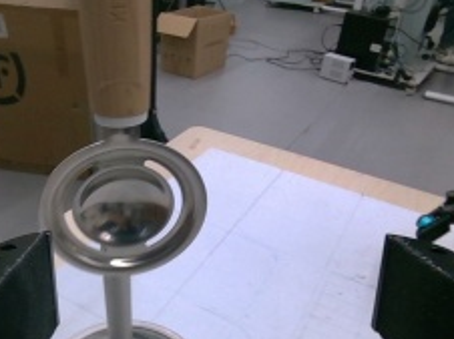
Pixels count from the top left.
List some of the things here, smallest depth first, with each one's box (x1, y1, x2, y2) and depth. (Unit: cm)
small cardboard box: [157, 6, 235, 78]; 275.0 cm
black computer tower: [335, 12, 390, 72]; 290.4 cm
white power box: [319, 52, 356, 84]; 296.7 cm

